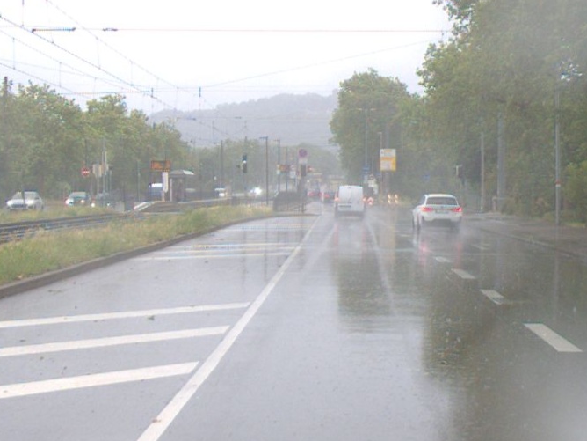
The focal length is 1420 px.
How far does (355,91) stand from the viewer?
18.6 meters

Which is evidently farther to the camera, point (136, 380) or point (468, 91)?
point (468, 91)

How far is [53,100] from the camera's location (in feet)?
63.3

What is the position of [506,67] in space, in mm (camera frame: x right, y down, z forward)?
(2807, -1913, 18501)

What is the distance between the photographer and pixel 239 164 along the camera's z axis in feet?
61.4

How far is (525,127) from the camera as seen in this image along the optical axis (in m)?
18.5

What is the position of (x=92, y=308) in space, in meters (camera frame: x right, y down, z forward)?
(-2.68, 1.12, 19.24)

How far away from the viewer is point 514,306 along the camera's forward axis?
1842 centimetres

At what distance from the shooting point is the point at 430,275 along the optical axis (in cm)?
1861

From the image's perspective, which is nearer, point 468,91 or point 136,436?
point 136,436

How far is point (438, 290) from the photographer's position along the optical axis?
728 inches

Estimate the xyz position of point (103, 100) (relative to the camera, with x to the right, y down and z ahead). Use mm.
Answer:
(-2557, -1534, 19323)

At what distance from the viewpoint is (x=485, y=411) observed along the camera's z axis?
60.4 ft

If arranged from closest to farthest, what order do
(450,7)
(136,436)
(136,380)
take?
(136,436), (136,380), (450,7)

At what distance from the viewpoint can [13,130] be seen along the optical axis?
19.2 metres

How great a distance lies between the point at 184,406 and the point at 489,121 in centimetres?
920

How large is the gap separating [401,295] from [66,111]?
5.06 metres

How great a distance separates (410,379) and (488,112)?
3.50 meters

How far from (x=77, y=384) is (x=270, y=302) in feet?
24.8

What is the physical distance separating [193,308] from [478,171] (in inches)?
161

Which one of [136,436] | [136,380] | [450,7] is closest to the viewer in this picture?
[136,436]

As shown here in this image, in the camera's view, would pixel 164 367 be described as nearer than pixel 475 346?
Yes

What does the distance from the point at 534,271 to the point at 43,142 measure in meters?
6.76
